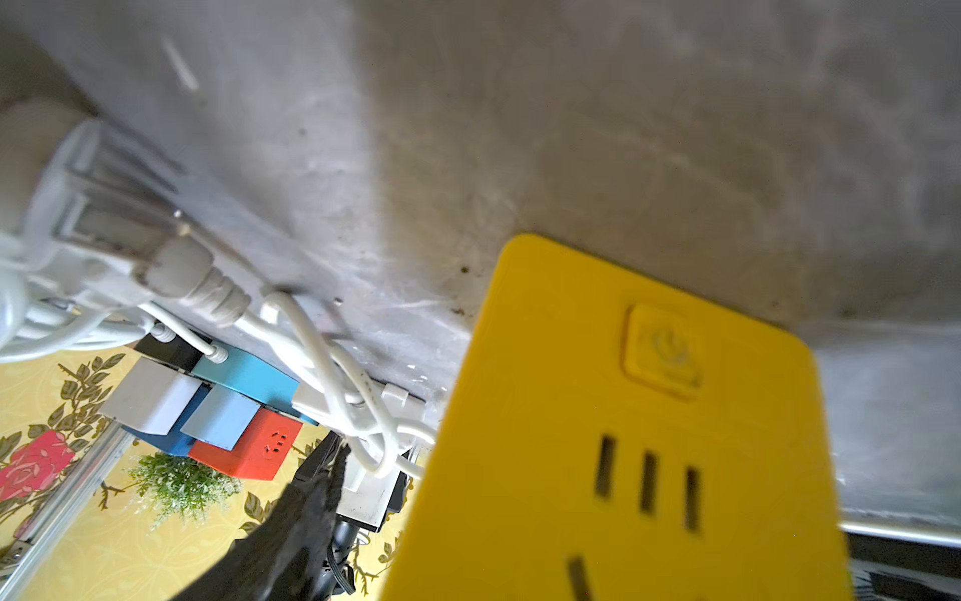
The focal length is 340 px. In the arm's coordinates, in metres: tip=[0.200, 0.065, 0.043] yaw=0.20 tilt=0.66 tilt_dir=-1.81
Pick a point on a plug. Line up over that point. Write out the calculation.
Plug: pixel (649, 442)
Spot straight below the gripper: (528, 360)
Error right in the picture ≈ 0.020 m
Error up in the picture ≈ 0.056 m (as if seen from straight overhead; perspective puts the point's pixel below the landing spot)
Picture right, in the arm's axes = (cos(yaw), sin(yaw)) = (cos(0.20), sin(0.20)) = (0.980, 0.199)
Picture up, in the arm's axes = (-sin(yaw), cos(yaw)) = (-0.199, 0.980)
Move = error right · picture right + error up · picture up = 0.020 · (0.980, 0.199) + 0.056 · (-0.199, 0.980) = (0.008, 0.059) m
New position = tip + move = (0.200, 0.065) + (0.008, 0.059) = (0.208, 0.124) m
Distance to move = √(0.008² + 0.059²) = 0.060 m
Lined up to begin with (within 0.02 m)? 0.060 ≥ 0.02, so no
